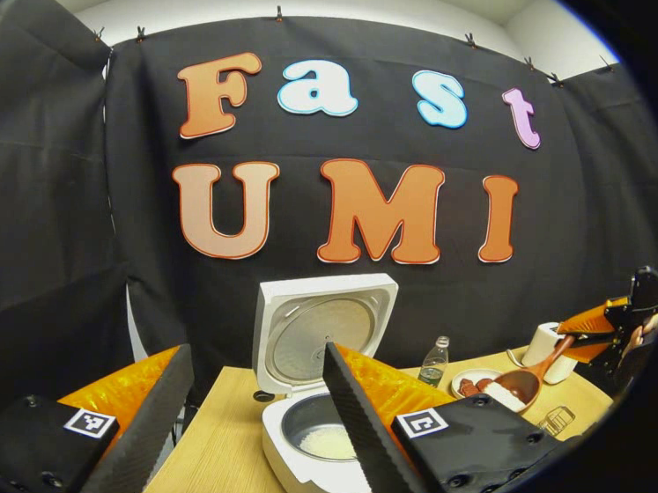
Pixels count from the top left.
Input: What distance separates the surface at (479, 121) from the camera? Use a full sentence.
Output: Seen from the camera, the surface at (479, 121) lies at a depth of 76.6 cm.
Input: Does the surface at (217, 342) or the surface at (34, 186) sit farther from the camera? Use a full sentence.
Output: Given the surface at (217, 342) and the surface at (34, 186), the farther one from the lens is the surface at (217, 342).
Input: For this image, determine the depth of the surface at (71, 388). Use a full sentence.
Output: The camera depth at the surface at (71, 388) is 39.8 cm.
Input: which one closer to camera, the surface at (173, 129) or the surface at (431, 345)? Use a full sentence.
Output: Of the two, the surface at (173, 129) and the surface at (431, 345), the one nearest the camera is the surface at (173, 129).
